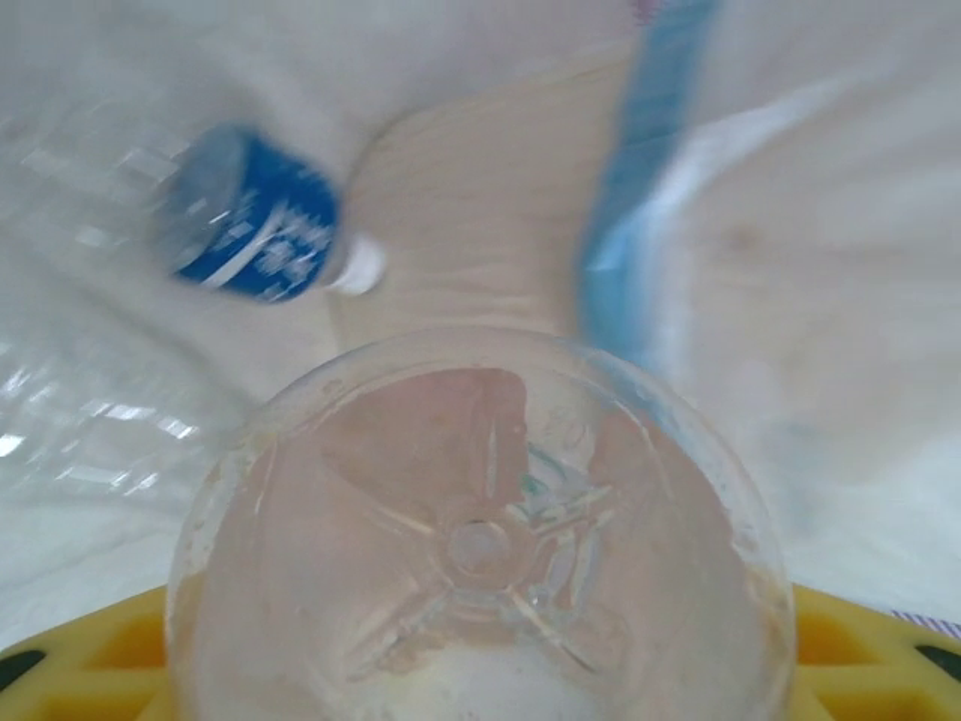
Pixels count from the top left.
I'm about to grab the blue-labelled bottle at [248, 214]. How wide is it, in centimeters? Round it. The real width of the blue-labelled bottle at [248, 214] is roughly 6 centimeters.
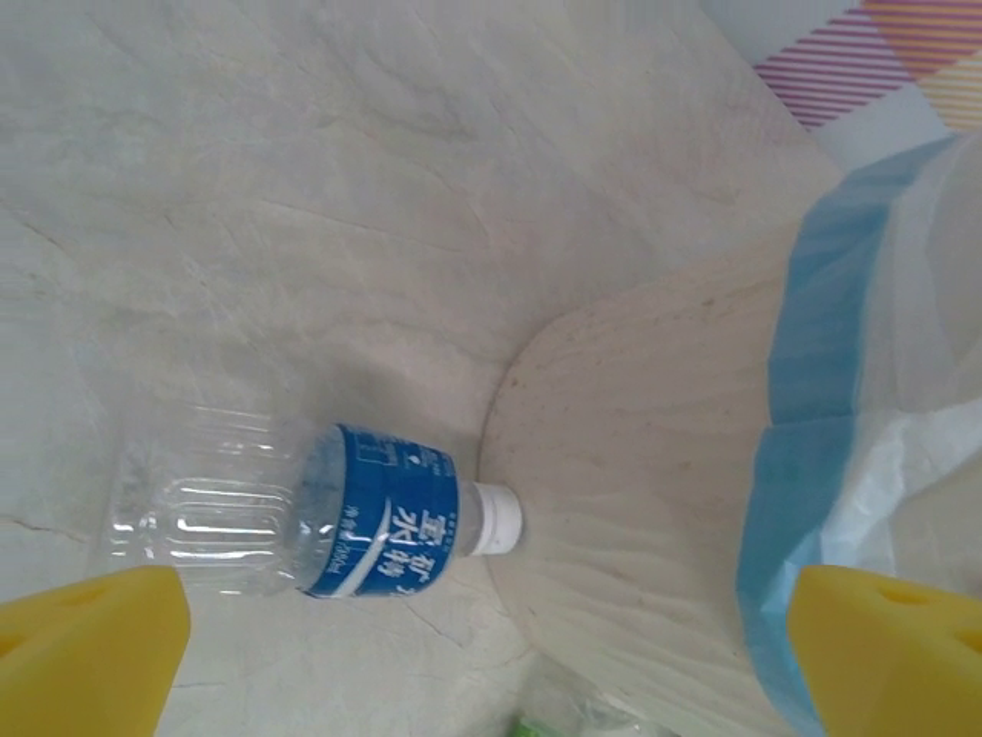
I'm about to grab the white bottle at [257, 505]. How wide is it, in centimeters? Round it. The real width of the white bottle at [257, 505] is roughly 6 centimeters.
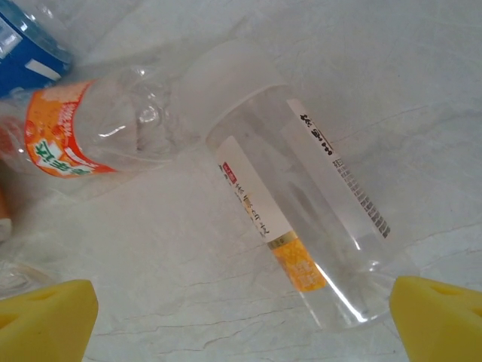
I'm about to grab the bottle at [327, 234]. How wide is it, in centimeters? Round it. The real width of the bottle at [327, 234] is roughly 5 centimeters.
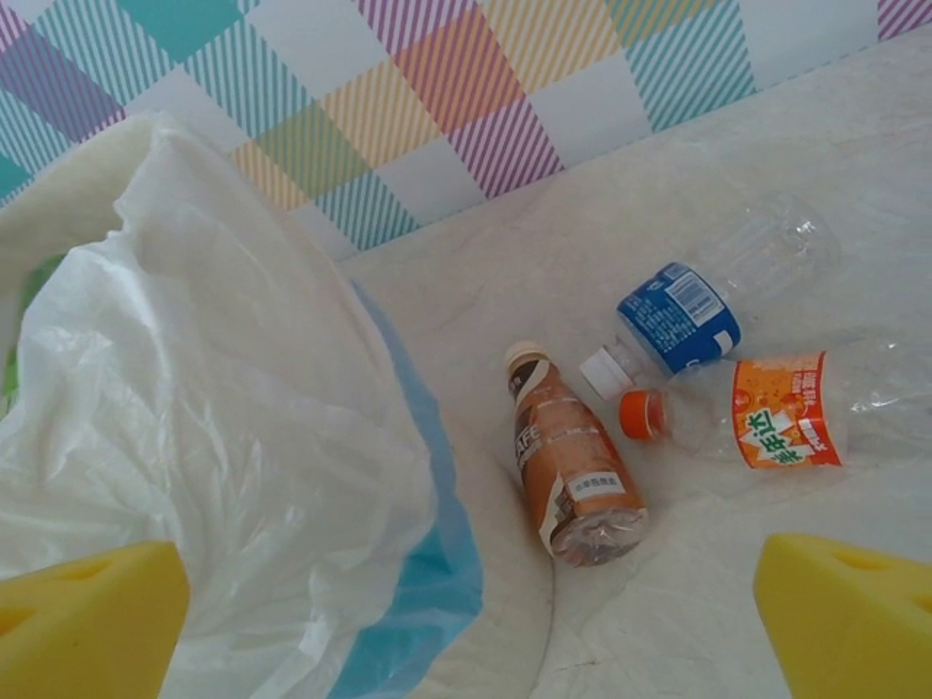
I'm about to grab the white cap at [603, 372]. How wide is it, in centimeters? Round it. The real width of the white cap at [603, 372] is roughly 3 centimeters.
